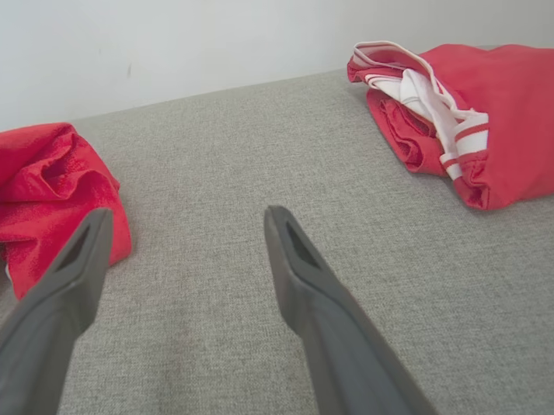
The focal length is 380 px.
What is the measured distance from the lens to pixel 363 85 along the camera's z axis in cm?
37.2

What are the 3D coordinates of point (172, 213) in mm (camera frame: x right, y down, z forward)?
(-65, 4, 233)

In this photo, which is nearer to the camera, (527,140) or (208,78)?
(527,140)

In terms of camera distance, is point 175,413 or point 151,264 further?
point 151,264

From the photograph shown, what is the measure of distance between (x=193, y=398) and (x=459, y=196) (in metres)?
0.177

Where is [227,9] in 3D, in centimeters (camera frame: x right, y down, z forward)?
(-6.6, -26.5, 50.6)

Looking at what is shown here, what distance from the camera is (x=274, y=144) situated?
288mm

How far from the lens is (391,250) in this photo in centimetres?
20.6

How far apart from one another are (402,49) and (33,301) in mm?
301

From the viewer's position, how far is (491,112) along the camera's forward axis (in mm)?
241

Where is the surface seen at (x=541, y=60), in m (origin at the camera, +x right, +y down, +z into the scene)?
(0.174, -0.099, 0.286)

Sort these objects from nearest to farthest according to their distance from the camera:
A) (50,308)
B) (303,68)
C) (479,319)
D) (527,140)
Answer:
(50,308)
(479,319)
(527,140)
(303,68)

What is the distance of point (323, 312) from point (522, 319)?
13.5 centimetres

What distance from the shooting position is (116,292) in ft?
0.616

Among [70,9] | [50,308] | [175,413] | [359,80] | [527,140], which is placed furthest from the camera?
[70,9]

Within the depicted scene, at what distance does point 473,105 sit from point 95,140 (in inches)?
11.66

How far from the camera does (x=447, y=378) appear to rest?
0.158 m

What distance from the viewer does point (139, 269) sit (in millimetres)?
199

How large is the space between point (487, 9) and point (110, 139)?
0.531m

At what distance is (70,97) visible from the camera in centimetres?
52.7

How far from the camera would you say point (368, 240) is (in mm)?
211

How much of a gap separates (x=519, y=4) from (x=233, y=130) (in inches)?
19.18

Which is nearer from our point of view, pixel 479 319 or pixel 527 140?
pixel 479 319
